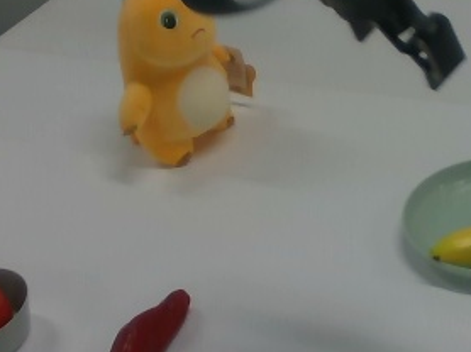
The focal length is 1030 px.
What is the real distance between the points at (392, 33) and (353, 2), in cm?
6.5
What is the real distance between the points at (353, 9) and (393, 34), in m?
0.06
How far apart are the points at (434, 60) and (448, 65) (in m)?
0.02
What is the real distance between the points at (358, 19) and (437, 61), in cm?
7.4
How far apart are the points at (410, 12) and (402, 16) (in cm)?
1.1
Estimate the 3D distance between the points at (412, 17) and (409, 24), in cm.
0.7
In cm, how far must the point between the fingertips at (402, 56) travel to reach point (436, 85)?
5.0
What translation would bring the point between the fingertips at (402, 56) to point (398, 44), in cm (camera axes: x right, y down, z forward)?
-1.0, -0.3, -8.1
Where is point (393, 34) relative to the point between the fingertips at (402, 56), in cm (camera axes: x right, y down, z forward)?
-1.5, -1.2, -8.3
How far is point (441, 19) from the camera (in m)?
0.81
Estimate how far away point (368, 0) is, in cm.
78.9
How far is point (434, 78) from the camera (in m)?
0.88
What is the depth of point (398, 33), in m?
0.84
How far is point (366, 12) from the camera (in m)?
0.80
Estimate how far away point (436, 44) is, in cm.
81.5
